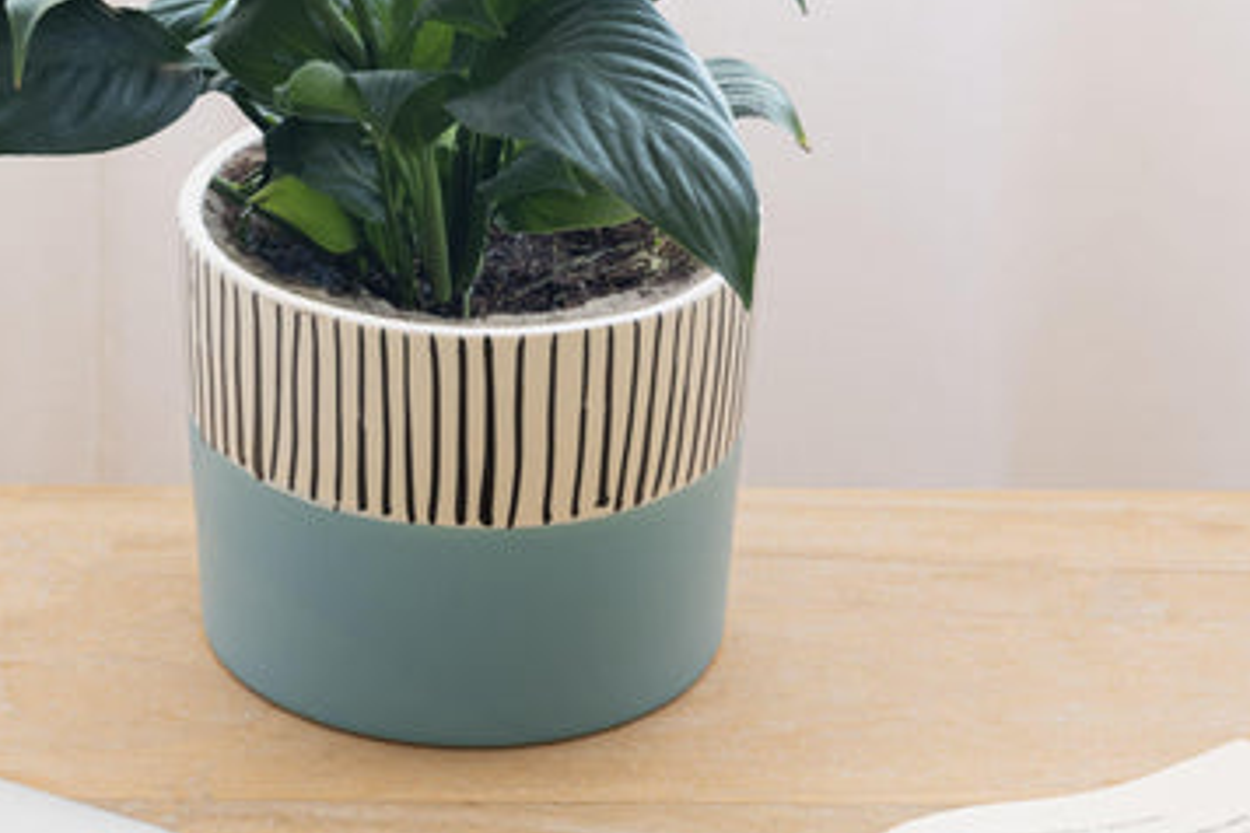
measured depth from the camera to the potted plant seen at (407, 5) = 39.4 inches
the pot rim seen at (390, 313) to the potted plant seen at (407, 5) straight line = 2.9 inches
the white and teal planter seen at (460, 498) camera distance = 40.2 inches
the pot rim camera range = 40.4 inches
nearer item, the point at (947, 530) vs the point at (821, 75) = the point at (947, 530)
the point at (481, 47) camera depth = 38.8 inches
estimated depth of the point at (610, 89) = 36.9 inches
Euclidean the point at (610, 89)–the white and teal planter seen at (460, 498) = 4.9 inches
